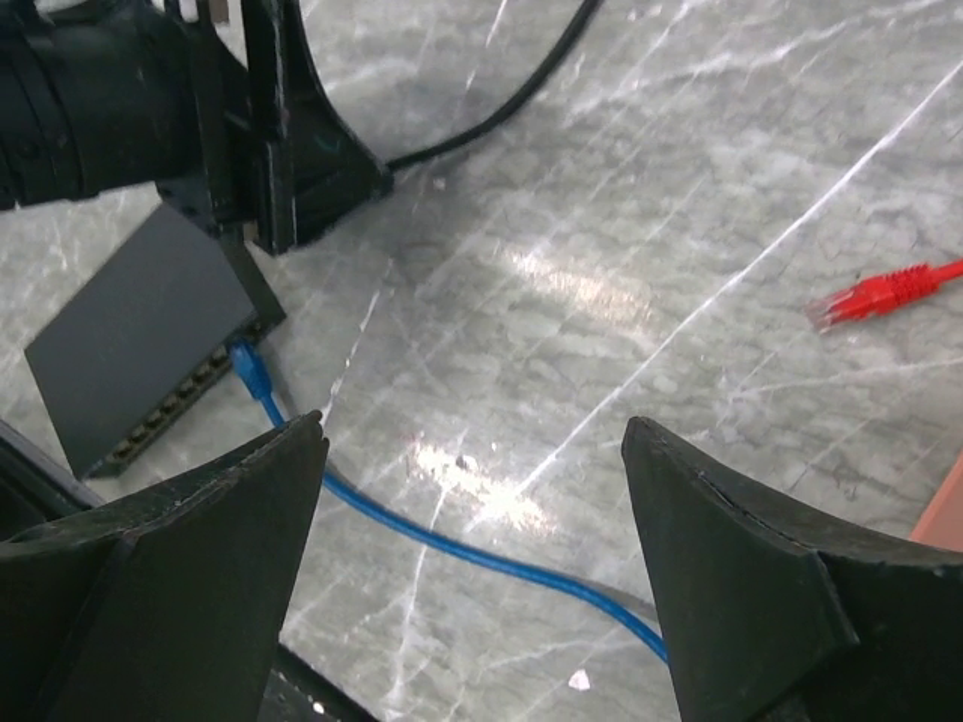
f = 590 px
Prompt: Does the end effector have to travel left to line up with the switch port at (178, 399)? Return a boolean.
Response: True

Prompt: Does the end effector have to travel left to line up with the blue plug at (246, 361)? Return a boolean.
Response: True

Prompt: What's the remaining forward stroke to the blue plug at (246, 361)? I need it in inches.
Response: 4.7 in.

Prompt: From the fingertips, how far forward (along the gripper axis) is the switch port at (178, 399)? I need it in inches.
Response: 4.5 in.

